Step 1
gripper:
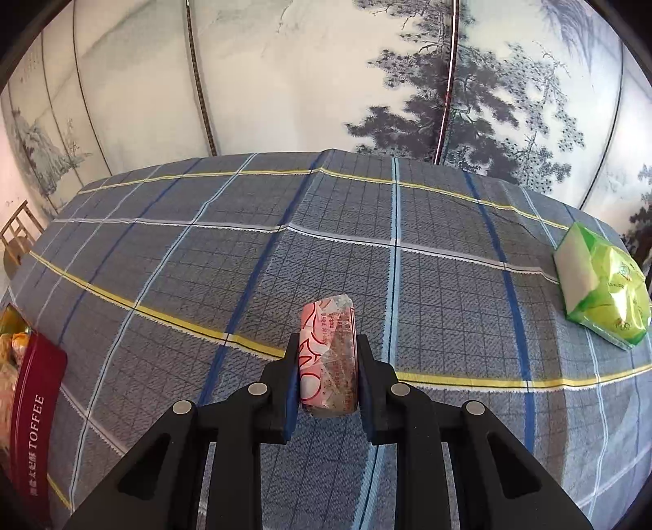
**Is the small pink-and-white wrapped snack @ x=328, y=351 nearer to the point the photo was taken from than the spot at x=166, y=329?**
yes

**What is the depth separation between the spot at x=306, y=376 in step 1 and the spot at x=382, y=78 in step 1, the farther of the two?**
The gap is 230 mm.

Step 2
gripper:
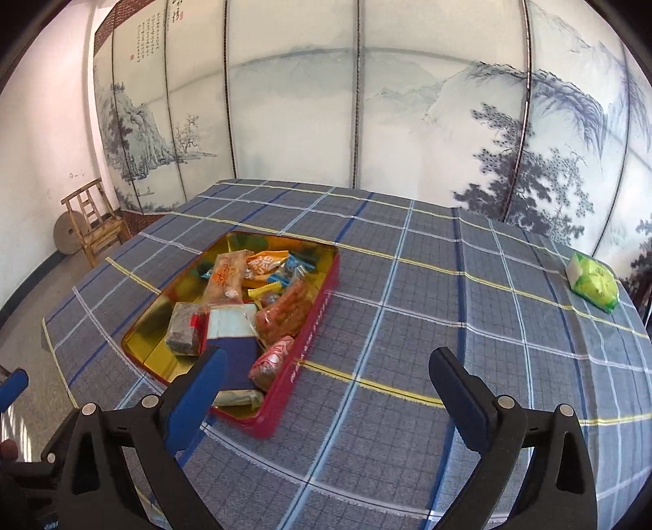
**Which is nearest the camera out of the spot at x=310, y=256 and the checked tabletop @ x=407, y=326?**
Should be the checked tabletop @ x=407, y=326.

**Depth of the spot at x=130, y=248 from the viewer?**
The spot at x=130, y=248 sits about 429 mm away.

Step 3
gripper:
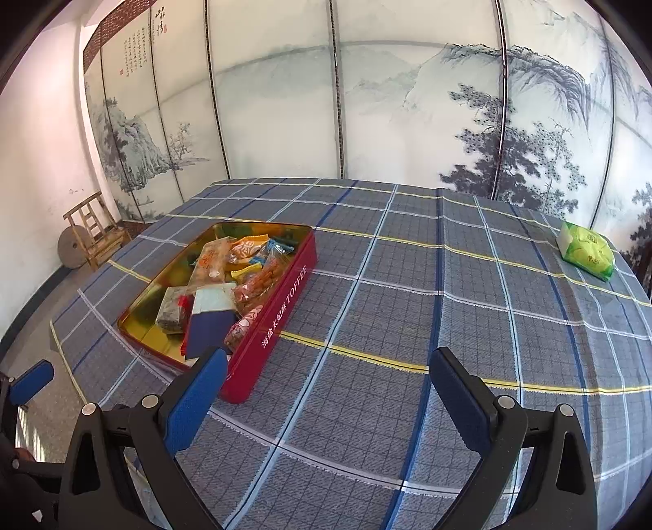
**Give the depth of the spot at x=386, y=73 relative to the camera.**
528 mm or so.

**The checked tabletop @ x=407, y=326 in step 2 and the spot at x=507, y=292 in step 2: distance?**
About 200 mm, straight-line.

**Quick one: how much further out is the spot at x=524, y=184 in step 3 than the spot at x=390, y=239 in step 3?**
Around 170 mm deeper.

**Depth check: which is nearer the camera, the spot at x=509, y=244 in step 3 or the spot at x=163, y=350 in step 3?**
The spot at x=163, y=350 in step 3 is nearer.

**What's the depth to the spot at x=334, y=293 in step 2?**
Close to 328 mm.

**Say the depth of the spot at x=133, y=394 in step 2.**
193 mm from the camera.

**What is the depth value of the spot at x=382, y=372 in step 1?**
91 mm.

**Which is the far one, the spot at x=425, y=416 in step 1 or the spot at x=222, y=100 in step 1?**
The spot at x=222, y=100 in step 1 is the more distant one.

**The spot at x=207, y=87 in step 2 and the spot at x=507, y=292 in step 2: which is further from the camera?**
The spot at x=207, y=87 in step 2 is the more distant one.

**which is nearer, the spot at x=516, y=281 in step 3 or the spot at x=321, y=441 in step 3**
It looks like the spot at x=321, y=441 in step 3 is nearer.

